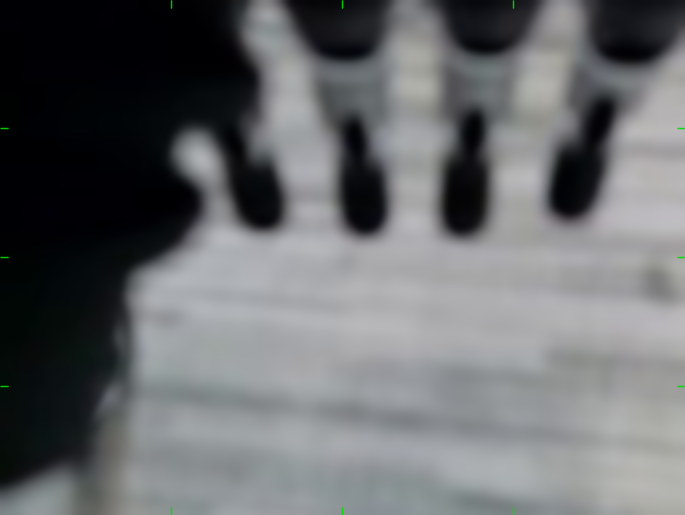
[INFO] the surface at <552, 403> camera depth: 58 centimeters
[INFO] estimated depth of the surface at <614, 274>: 63 centimeters
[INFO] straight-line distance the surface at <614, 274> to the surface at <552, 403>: 14 centimeters
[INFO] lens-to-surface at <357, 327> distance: 65 centimeters
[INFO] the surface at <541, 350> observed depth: 61 centimeters
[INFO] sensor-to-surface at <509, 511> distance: 54 centimeters
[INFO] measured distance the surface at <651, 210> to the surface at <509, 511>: 31 centimeters
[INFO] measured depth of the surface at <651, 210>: 66 centimeters
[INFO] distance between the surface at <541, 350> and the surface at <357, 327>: 17 centimeters
